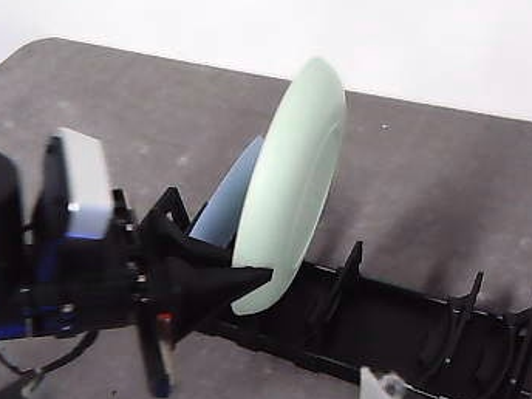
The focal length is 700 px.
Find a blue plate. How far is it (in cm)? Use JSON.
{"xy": [226, 203], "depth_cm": 61.9}
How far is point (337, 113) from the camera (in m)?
0.509
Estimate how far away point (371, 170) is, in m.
0.831
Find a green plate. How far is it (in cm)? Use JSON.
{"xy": [291, 187], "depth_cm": 47.1}
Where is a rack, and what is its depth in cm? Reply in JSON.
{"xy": [409, 334], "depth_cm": 66.3}
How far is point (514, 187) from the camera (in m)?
0.773
